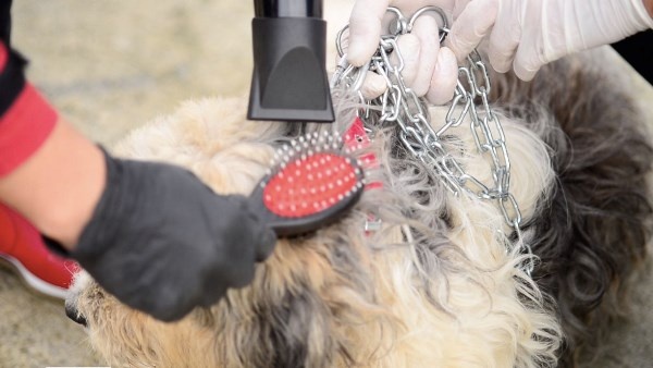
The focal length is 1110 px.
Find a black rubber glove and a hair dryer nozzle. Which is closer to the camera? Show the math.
Black rubber glove: pixel (169, 238), depth ≈ 69.3 cm
Hair dryer nozzle: pixel (290, 70), depth ≈ 82.5 cm
Depths: 69.3 < 82.5
Answer: black rubber glove
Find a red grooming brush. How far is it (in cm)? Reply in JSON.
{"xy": [308, 185], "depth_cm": 76.8}
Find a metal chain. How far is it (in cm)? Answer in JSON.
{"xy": [456, 115], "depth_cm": 98.9}
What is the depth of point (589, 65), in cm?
120.0
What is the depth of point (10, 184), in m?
0.673
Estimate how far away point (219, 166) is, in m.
0.827
